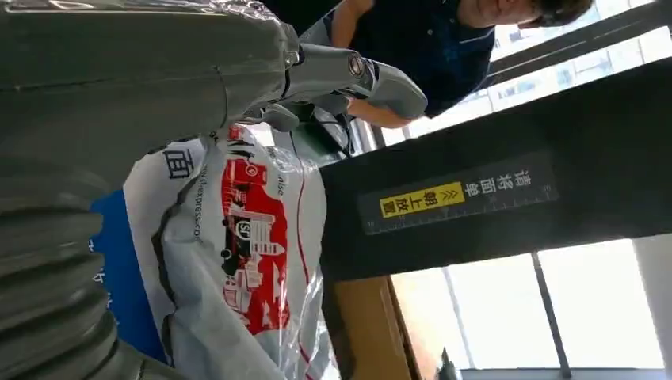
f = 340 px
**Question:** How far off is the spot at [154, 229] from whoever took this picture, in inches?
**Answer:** 10.9

